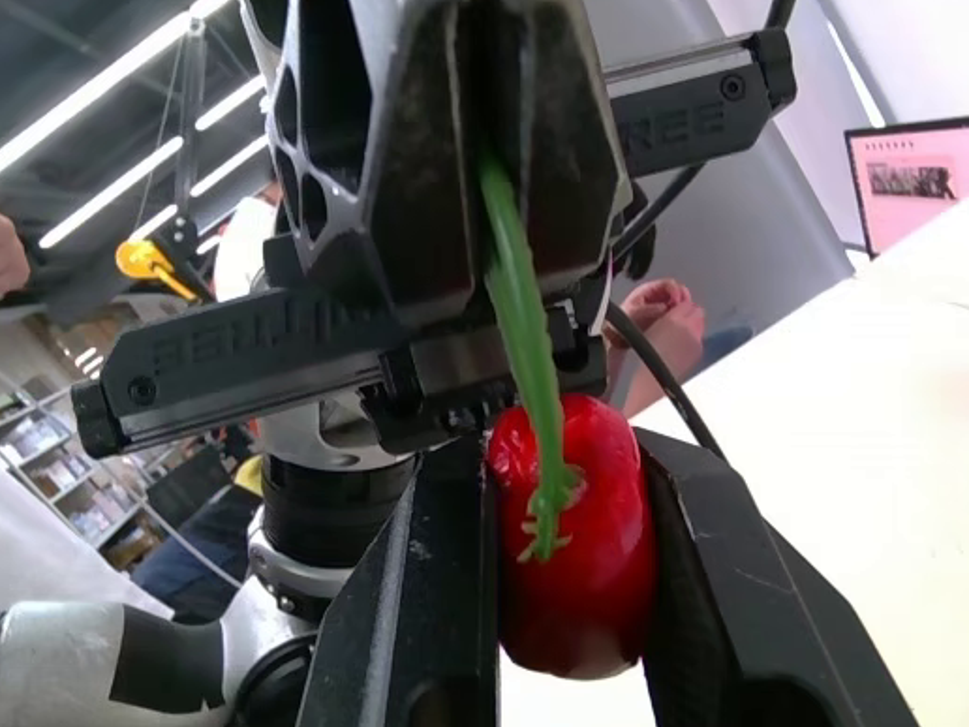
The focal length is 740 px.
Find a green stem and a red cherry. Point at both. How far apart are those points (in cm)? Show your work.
Green stem: pixel (521, 327), depth ≈ 6.6 cm
Red cherry: pixel (577, 541), depth ≈ 7.1 cm
Difference across the image ≈ 2.1 cm
Depth difference = 7.1 - 6.6 = 0.5 cm
Total distance = sqrt(difference across the image^2 + depth difference^2) = sqrt(2.1^2 + 0.5^2) = 2.2 cm
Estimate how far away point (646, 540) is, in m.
0.073
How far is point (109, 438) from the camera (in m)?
0.105
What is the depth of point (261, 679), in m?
0.263
